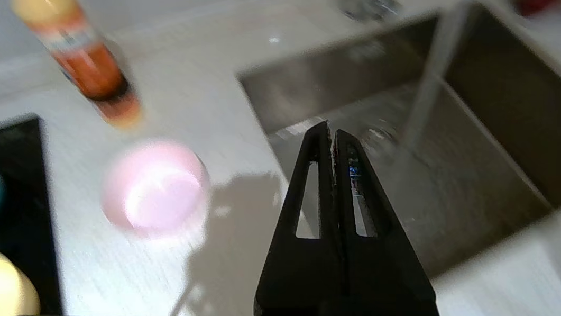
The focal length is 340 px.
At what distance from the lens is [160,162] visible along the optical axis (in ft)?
1.541

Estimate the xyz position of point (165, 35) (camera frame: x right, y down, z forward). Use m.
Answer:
(-0.197, -0.212, 0.594)

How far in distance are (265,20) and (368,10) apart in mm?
191

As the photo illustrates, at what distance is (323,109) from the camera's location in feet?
2.396

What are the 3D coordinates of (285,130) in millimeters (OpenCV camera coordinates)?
(13, -60, 733)

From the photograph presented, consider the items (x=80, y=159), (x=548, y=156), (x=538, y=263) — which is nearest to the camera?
(x=538, y=263)

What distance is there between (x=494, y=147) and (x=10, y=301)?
33.73 inches

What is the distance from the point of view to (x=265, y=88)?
62.5 centimetres

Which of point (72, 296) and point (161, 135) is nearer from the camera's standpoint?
point (72, 296)

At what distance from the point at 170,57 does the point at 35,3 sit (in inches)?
10.18

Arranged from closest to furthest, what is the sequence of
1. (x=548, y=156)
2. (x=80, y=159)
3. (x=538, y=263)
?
(x=538, y=263) < (x=80, y=159) < (x=548, y=156)

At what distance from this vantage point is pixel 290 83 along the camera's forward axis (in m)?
0.638

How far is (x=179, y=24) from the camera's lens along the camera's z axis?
1.935 ft

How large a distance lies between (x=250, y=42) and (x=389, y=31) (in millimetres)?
263

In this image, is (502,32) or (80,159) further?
(502,32)

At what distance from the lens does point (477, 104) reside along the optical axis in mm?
762

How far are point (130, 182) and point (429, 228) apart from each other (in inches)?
20.53

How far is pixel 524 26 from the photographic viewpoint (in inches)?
24.28

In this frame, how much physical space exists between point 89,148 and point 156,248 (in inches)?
7.71

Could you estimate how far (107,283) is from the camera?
409 mm

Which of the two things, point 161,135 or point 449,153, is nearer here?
point 161,135

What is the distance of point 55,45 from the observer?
38.6 centimetres

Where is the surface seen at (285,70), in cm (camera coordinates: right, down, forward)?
(1.1, -15.7, 60.8)
